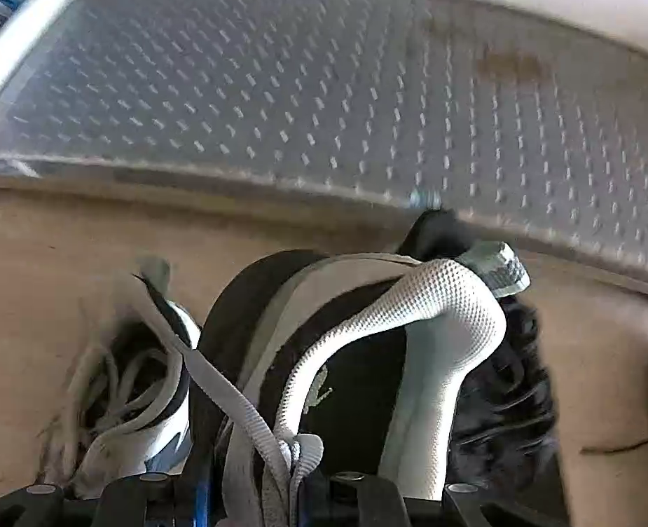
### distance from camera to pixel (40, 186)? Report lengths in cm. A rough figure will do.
Looks like 39 centimetres.

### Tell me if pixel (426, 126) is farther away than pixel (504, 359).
yep

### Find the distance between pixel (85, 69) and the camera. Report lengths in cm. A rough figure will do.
Its depth is about 45 centimetres.

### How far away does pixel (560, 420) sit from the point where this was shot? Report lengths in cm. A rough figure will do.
The camera is 34 centimetres from pixel (560, 420).

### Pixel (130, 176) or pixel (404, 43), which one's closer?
Pixel (130, 176).

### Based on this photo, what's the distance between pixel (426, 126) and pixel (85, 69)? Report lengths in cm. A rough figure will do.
Looks like 33 centimetres.

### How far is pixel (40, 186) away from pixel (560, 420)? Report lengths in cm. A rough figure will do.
I'd say 46 centimetres.

